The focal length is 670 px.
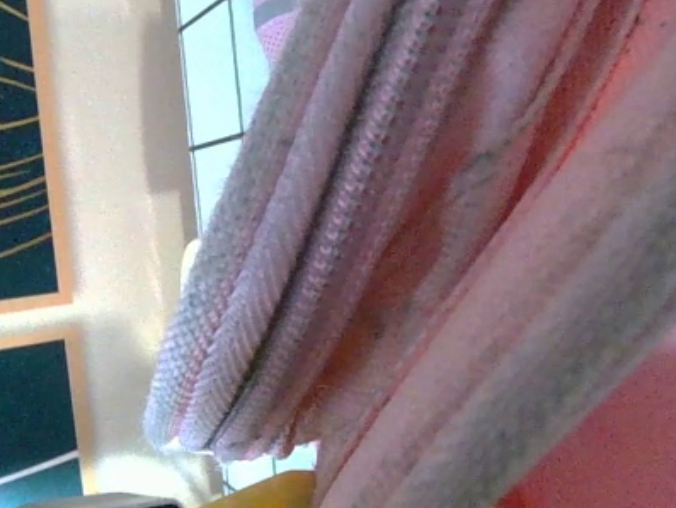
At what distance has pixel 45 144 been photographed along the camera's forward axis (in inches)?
23.02

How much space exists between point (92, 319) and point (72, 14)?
0.904 ft

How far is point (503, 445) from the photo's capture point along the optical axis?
55mm

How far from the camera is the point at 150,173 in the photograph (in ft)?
2.085

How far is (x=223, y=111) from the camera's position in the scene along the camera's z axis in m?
0.510

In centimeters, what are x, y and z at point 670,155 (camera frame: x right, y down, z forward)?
(2.5, -0.7, 5.1)

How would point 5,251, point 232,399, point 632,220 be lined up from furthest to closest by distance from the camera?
point 5,251
point 232,399
point 632,220

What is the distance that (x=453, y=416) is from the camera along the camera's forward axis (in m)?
0.056

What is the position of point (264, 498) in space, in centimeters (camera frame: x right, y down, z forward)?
(-0.9, 2.9, 8.0)

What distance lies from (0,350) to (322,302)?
58.7 centimetres

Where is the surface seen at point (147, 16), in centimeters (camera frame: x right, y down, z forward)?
(-18.0, -22.4, 62.7)

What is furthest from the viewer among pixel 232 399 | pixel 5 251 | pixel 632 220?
pixel 5 251

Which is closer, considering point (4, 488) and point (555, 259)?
point (555, 259)

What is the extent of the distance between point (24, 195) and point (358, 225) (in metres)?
0.583

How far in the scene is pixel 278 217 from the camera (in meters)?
0.066

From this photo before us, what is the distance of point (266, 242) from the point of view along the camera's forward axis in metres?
0.066

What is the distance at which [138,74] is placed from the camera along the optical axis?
626 mm

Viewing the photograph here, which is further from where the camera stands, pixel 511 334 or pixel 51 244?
pixel 51 244

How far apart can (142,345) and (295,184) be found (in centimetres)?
61.1

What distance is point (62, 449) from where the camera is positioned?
0.604 m

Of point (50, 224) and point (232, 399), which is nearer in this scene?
point (232, 399)

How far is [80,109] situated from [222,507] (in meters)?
0.587
